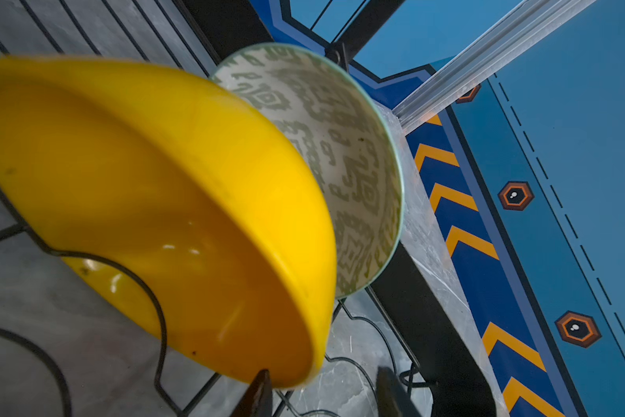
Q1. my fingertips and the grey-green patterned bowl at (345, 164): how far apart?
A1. about 0.087 metres

